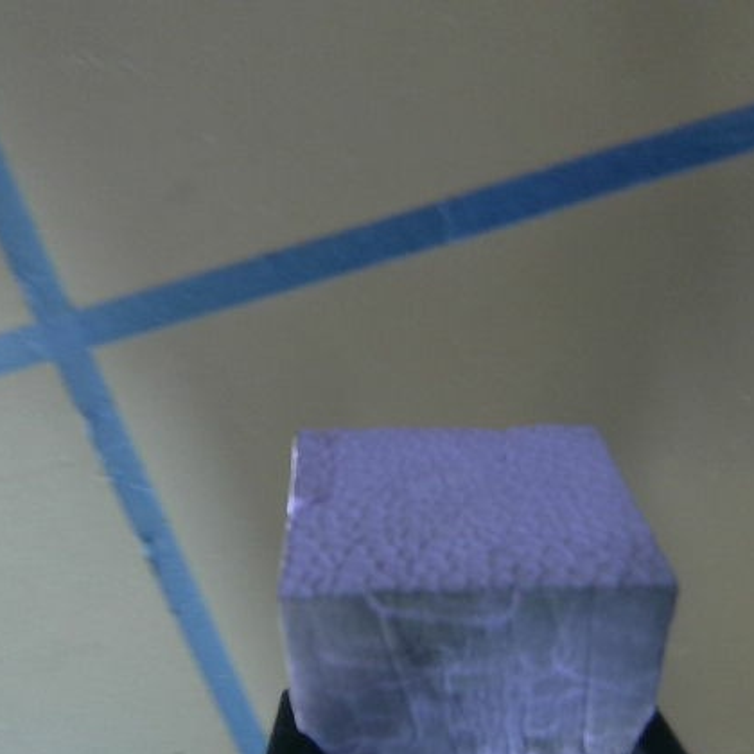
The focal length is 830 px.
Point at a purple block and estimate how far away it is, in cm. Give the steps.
Position in the image: (476, 584)
Edge pixels: (288, 647), (663, 642)
Span in the image = sqrt((663 - 288)**2 + (647 - 642)**2) = 375 px
Actual span ~ 5.6 cm
Distance = focal length * actual span / span in the image = 830 * 5.6 / 375 = 12.4 cm
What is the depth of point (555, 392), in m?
0.213
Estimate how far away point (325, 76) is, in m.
0.185
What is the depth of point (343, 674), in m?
0.124
